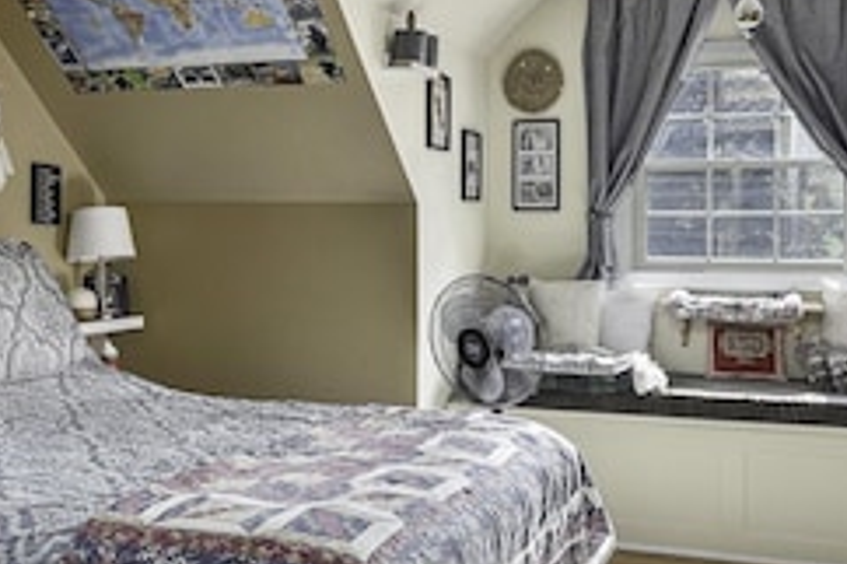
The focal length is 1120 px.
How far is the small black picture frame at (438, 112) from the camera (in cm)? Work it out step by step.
Edge pixels: (438, 72), (438, 151)
Real size ≈ 32.6 cm
Size in the image = 151 - 72 = 79 px
Distance from the camera = focal length * real size / size in the image = 1120 * 32.6 / 79 = 462.2 cm
